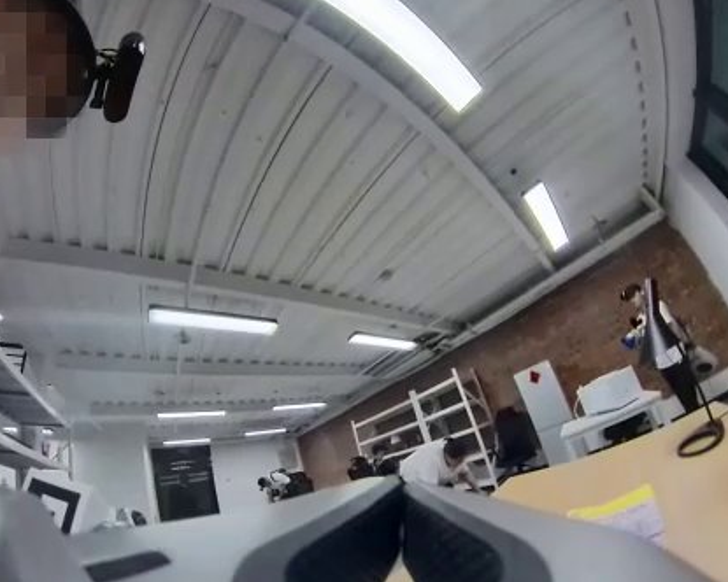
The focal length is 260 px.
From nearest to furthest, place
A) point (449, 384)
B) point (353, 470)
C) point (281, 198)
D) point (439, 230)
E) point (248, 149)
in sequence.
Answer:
point (248, 149)
point (281, 198)
point (439, 230)
point (353, 470)
point (449, 384)

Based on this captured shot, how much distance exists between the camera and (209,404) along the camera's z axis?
15.305 feet

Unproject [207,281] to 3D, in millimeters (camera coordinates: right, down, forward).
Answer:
(-1325, -120, 2152)

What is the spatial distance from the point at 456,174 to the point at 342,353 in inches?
129.28

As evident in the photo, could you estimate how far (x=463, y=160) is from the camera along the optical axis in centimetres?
176.7

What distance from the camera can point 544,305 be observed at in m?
3.452

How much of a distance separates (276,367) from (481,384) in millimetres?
3433

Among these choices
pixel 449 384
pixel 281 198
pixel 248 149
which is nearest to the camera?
pixel 248 149

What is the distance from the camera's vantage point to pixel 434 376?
4721 mm

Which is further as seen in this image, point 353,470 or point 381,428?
point 381,428

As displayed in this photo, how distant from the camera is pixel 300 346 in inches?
150.89

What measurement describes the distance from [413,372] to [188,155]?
16.041ft

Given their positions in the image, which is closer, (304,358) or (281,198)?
(281,198)

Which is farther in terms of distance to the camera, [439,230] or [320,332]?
[320,332]

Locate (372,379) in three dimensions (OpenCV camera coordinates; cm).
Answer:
(15.6, 178.9, 513.8)

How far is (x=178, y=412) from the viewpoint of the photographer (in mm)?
3880

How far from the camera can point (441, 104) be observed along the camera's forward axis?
156.9cm

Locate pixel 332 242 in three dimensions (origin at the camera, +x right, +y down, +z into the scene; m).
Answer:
(-0.282, -0.432, 2.403)

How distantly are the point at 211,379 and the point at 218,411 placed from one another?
0.854m

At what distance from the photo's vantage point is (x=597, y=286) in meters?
2.904

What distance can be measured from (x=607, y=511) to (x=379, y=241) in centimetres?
245.0

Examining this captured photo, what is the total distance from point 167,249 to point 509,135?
2796mm

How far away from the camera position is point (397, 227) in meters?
2.415
